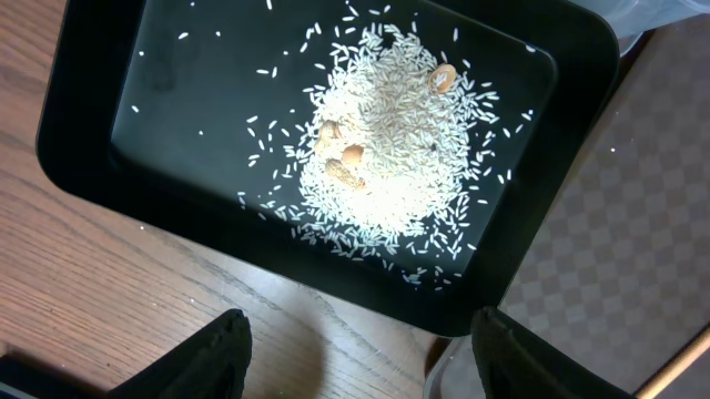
Along the gripper's forward direction, how far do the fingertips have left to the black tray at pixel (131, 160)? -> approximately 148 mm
Operator question: is the black tray to the gripper's left in this view? -> yes
